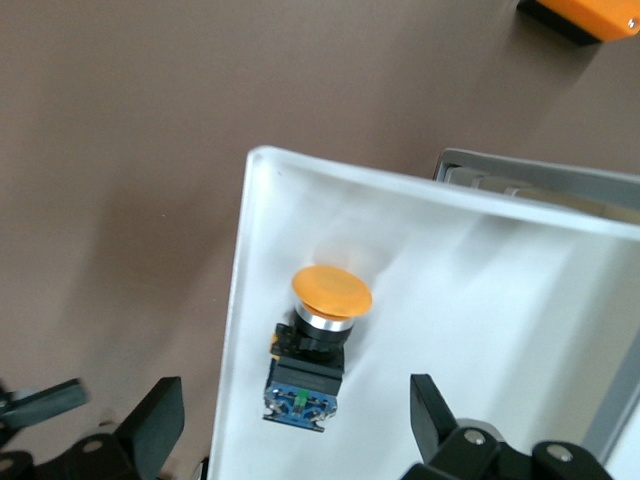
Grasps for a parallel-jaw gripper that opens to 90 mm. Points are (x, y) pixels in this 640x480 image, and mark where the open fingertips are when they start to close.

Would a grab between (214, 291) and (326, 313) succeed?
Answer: No

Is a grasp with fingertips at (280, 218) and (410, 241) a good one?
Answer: No

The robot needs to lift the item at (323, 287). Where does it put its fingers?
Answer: [[252, 324], [365, 352]]

